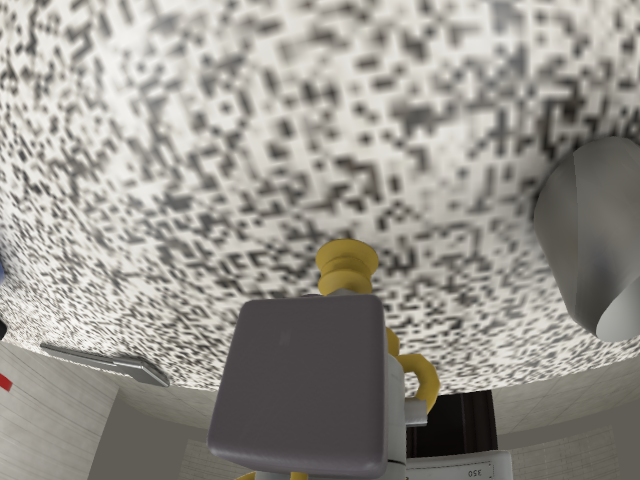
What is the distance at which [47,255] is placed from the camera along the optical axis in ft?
0.525

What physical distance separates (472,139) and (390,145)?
25mm

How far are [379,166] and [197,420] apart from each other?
215.11 inches

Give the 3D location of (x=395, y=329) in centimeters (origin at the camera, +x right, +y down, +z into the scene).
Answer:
(3.8, 4.6, 16.1)

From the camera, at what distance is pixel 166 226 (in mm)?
128

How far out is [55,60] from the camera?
77 mm

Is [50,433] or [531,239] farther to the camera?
[50,433]

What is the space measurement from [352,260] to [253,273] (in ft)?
0.157

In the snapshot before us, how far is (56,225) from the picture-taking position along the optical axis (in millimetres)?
138

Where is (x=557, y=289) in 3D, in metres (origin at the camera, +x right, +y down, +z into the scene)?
(0.114, 0.024, 0.128)

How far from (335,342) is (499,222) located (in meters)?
0.082

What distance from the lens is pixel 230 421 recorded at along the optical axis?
0.051m

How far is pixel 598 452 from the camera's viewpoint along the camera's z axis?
3.700m

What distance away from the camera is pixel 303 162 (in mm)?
101

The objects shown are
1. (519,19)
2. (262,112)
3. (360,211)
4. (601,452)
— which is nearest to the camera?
(519,19)

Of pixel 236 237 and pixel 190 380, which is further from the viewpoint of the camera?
pixel 190 380

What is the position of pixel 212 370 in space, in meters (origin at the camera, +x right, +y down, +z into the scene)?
(-0.084, 0.101, 0.233)

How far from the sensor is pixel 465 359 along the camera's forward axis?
0.179 m

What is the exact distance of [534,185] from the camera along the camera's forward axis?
3.71 inches

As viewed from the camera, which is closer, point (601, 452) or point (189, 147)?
point (189, 147)

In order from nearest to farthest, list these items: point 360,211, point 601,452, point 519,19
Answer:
point 519,19, point 360,211, point 601,452

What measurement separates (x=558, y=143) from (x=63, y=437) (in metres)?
4.903

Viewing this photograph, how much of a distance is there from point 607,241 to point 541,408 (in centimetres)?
414.4
